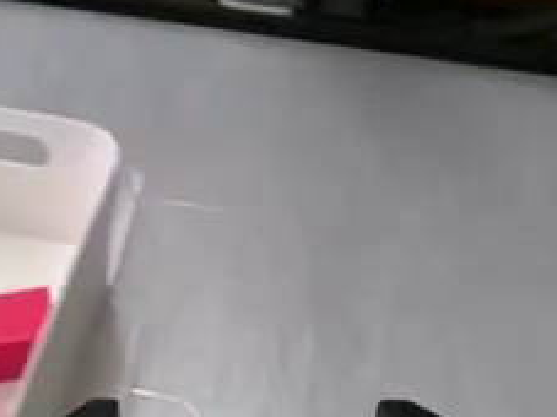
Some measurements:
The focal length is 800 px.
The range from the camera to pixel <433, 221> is 0.465 m.
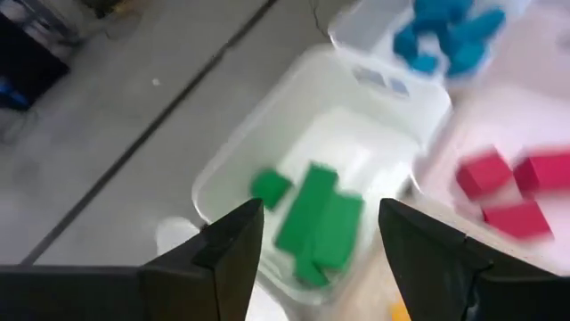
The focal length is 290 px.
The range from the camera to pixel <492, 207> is 0.232 m.
